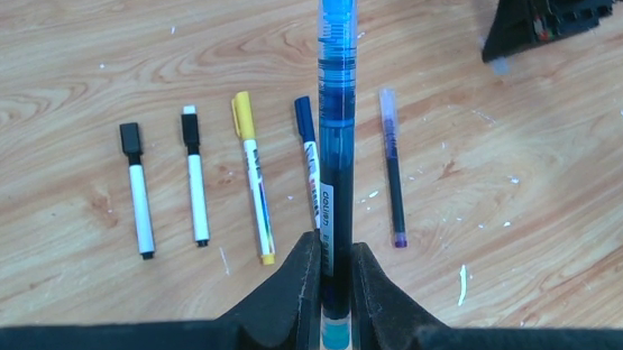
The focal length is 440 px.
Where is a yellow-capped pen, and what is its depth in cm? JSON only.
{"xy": [240, 103], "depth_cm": 35.5}
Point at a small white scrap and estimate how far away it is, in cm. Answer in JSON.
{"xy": [463, 270], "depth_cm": 37.1}
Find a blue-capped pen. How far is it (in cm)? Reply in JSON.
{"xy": [303, 113], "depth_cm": 36.4}
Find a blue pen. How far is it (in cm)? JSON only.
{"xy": [336, 16], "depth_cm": 10.3}
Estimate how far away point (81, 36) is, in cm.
35.1
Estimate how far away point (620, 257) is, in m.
0.407
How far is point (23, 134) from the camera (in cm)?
32.3
